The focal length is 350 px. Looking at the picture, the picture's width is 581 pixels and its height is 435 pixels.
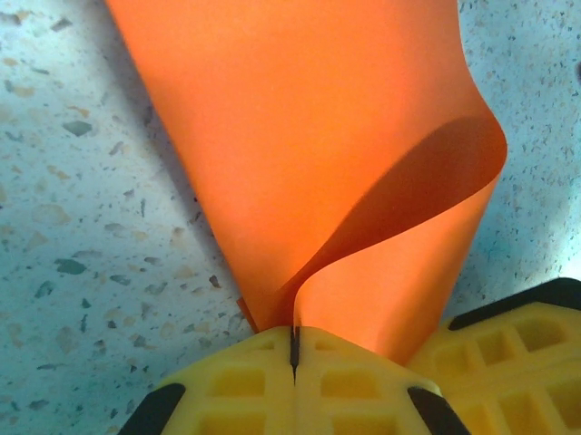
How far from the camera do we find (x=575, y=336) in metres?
0.086

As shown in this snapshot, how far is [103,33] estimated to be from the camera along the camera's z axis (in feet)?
0.214

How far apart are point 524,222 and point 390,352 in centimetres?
8.5

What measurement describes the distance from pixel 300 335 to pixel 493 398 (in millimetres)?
50

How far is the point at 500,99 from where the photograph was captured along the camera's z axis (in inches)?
4.94

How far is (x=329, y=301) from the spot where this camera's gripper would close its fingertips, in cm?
1.5

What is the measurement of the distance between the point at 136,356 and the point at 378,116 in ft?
0.277

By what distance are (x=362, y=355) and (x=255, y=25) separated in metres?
0.074

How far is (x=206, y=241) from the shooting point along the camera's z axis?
0.264 feet

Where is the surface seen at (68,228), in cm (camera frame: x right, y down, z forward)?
(-4.2, 0.2, 6.7)

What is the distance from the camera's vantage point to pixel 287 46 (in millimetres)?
81

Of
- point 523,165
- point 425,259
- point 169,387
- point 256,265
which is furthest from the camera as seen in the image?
point 523,165

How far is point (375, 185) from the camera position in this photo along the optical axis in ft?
0.329

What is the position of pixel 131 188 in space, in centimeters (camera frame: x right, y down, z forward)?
(-3.2, -0.6, 7.1)

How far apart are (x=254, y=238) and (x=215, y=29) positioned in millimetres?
46

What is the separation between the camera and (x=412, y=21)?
9.7 centimetres

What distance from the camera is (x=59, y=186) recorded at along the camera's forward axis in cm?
6.5

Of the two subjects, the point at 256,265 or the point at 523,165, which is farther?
the point at 523,165

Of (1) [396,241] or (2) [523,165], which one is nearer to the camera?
(1) [396,241]

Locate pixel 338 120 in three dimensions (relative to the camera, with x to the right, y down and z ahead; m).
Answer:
(0.012, -0.025, 0.091)

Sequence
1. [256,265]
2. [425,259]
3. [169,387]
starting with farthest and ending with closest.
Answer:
[425,259] > [256,265] > [169,387]

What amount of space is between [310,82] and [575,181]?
0.484ft

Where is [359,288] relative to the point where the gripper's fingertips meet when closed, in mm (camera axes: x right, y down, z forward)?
(18, -14, 7)

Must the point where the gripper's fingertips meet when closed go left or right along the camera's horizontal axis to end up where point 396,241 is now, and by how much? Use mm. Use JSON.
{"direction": "right", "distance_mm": 30}

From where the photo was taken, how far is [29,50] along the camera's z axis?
60 mm

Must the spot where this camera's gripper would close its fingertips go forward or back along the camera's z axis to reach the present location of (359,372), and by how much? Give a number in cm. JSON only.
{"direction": "back", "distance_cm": 2.4}
